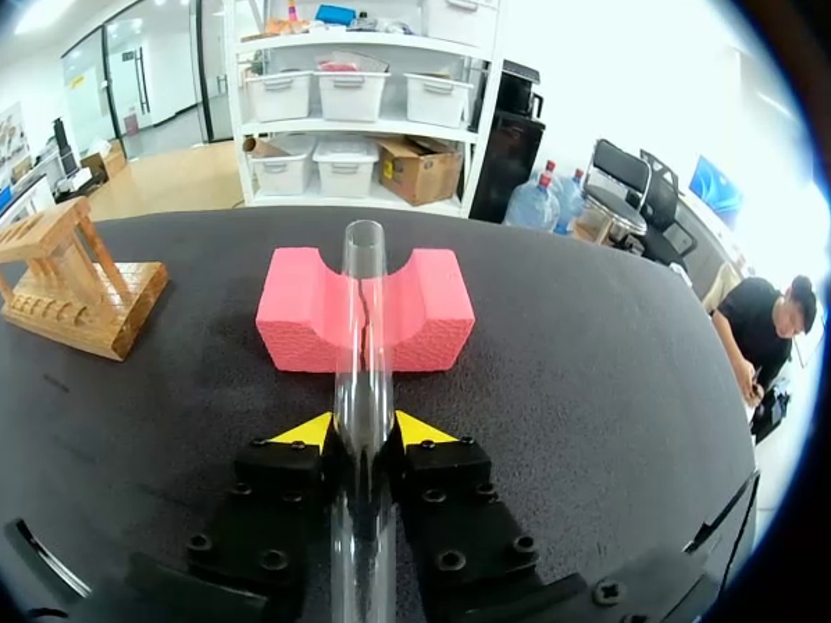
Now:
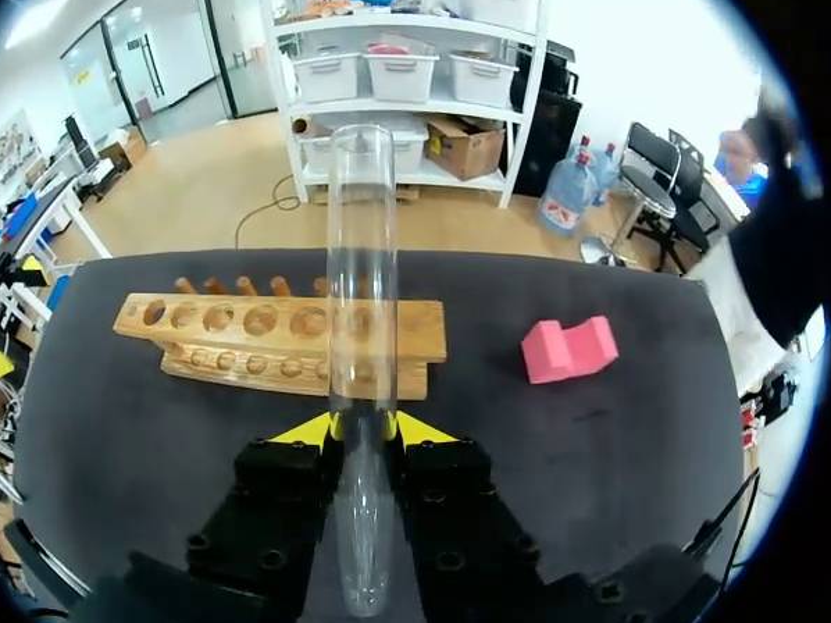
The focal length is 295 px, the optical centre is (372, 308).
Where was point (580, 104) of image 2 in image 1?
[543, 126]
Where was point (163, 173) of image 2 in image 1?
[135, 189]
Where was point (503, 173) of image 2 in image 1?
[459, 198]
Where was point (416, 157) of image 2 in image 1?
[364, 181]
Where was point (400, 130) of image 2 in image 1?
[350, 152]
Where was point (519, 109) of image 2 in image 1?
[474, 128]
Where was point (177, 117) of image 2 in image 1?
[159, 137]
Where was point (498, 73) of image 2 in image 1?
[451, 90]
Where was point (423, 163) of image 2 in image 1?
[373, 188]
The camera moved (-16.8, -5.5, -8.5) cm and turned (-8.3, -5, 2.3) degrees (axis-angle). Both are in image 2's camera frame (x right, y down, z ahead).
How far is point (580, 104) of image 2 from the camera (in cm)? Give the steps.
Match in image 1: (543, 126)
Lens distortion: too large to triangulate
Depth ≈ 96.8 cm
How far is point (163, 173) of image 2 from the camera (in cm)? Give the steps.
Match in image 1: (135, 189)
Lens distortion: too large to triangulate
Depth ≈ 207.6 cm
